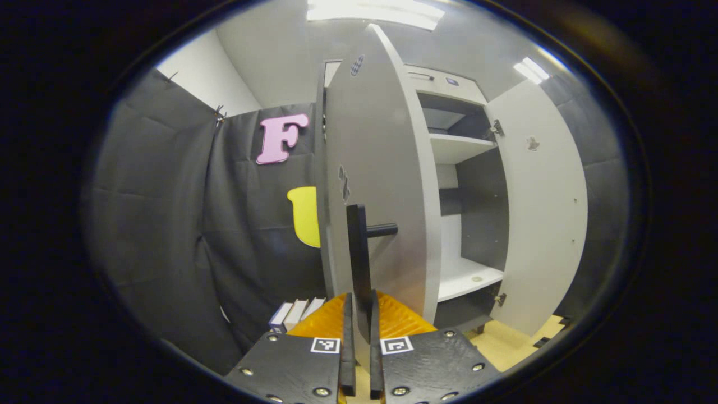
the surface at (295, 336) depth (from camera) - 65mm.
the surface at (303, 216) depth from viewpoint - 799mm.
extra depth of the surface at (294, 220) over the surface at (412, 189) - 692mm.
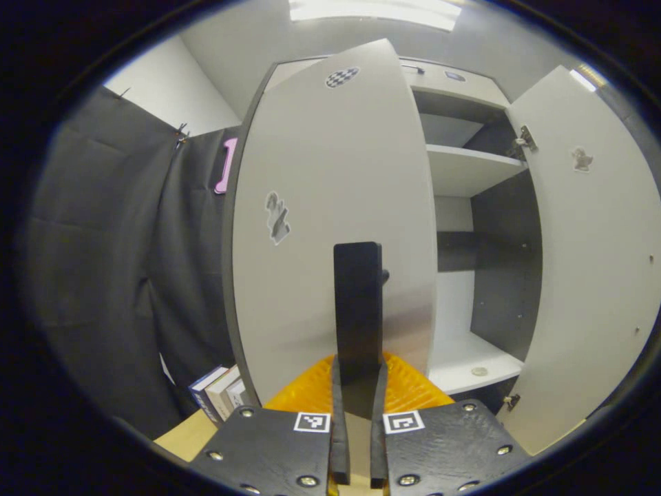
the surface at (336, 182) depth (from camera) - 190mm.
the surface at (282, 222) depth from viewpoint - 218mm.
extra depth of the surface at (219, 355) over the surface at (457, 161) - 458mm.
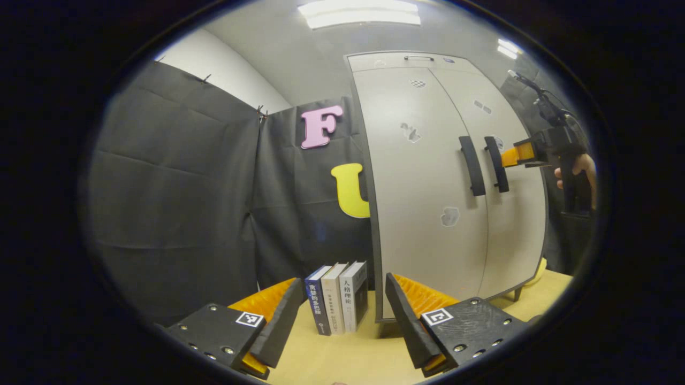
the surface at (281, 265) depth (from camera) - 913mm.
the surface at (418, 243) depth from viewpoint - 331mm.
extra depth of the surface at (396, 166) over the surface at (412, 300) - 273mm.
